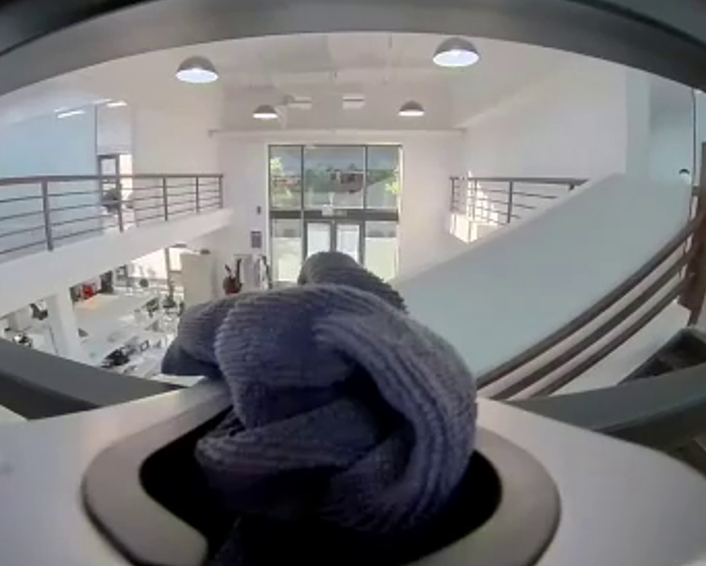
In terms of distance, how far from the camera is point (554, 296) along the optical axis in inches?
52.96

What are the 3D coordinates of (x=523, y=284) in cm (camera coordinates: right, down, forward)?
(76.3, 1.8, 132.6)

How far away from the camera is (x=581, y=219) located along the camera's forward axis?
1229mm

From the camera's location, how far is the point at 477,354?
1420mm

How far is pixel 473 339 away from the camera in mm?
1399

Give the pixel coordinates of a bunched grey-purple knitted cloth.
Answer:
(339,389)

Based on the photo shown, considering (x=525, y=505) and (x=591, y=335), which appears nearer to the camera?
(x=525, y=505)

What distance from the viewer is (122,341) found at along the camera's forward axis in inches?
133.15

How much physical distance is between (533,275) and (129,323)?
4.380 m

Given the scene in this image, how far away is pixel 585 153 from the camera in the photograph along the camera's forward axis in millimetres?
2200

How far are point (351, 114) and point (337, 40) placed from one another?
1.562 meters

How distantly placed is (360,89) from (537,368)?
16.972 feet

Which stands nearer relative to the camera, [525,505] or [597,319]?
[525,505]

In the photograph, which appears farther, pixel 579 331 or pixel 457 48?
pixel 457 48

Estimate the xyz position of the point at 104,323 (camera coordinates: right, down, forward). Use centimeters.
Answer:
(-294.1, 56.7, 309.7)

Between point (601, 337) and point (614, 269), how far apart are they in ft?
1.113

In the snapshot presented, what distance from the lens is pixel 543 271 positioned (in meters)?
1.307

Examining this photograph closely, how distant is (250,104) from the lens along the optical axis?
197.90 inches
